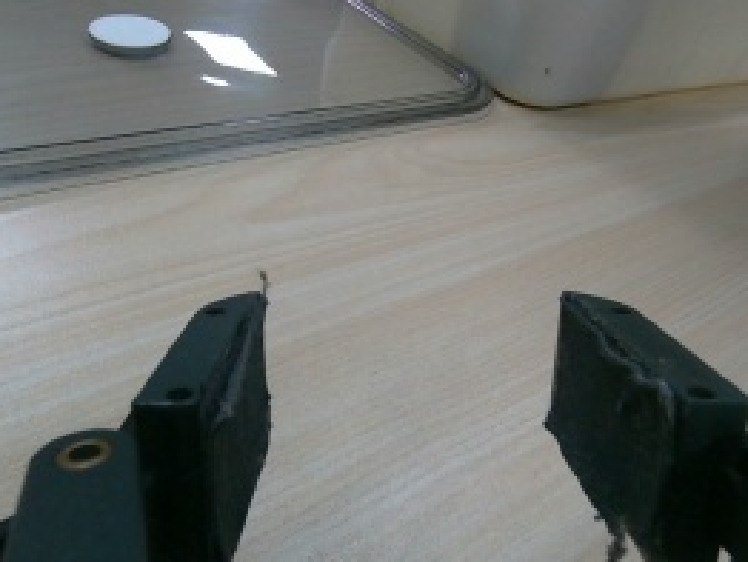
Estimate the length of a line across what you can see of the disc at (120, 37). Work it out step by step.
Physical size ≈ 3.3 cm
Edge pixels: (89, 37), (169, 37)
Size in the image = 169 − 89 = 80 px
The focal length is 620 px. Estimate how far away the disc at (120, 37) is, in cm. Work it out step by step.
Depth = focal length × physical size / size in the image = 620 × 3.3 / 80 = 25.6 cm
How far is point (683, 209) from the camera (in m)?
0.26
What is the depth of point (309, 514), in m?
0.13
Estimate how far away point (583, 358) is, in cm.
9.2
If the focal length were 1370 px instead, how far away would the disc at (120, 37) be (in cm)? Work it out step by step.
Depth = focal length × physical size / size in the image = 1370 × 3.3 / 80 = 56.5 cm
